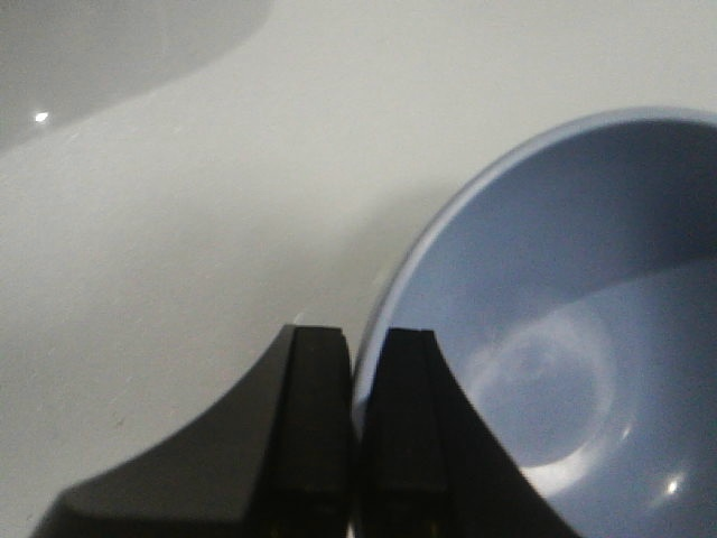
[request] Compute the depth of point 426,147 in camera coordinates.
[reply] 32.3 cm.
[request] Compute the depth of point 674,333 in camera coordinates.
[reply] 17.0 cm.
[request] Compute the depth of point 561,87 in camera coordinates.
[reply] 34.6 cm.
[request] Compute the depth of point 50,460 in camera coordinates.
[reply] 26.0 cm.
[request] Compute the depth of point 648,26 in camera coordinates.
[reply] 36.6 cm.
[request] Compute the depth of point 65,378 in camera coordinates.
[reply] 26.7 cm.
